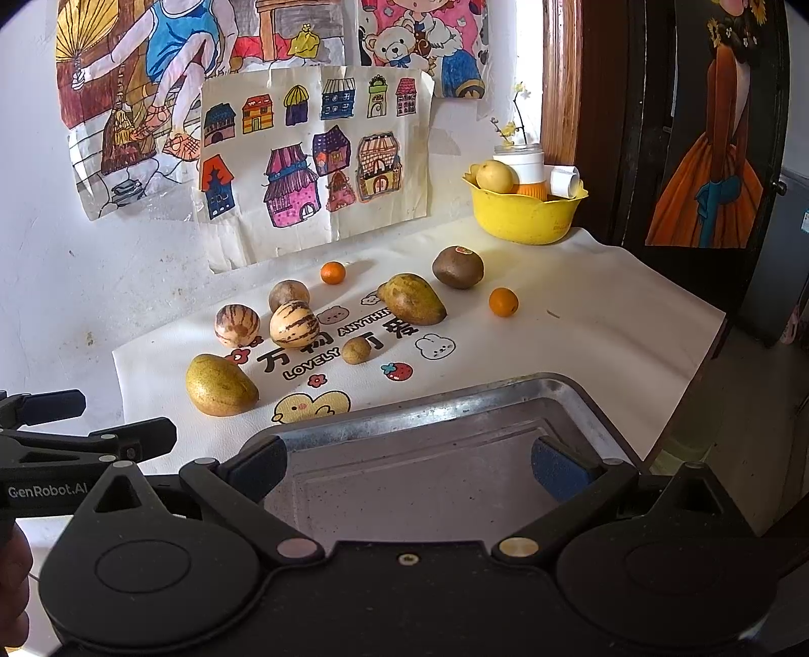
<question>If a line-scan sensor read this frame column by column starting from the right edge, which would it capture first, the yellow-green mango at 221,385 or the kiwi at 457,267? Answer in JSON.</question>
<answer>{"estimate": "the kiwi"}</answer>
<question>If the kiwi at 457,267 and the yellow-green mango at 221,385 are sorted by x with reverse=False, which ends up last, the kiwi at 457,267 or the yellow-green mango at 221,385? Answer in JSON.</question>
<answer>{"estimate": "the kiwi"}</answer>
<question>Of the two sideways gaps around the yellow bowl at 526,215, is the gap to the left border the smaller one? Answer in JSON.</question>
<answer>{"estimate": "no"}</answer>
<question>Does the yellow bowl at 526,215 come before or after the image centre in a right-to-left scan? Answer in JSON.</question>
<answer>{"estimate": "before"}</answer>
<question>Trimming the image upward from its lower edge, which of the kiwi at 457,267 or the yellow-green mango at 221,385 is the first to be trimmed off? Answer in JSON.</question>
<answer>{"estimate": "the yellow-green mango"}</answer>
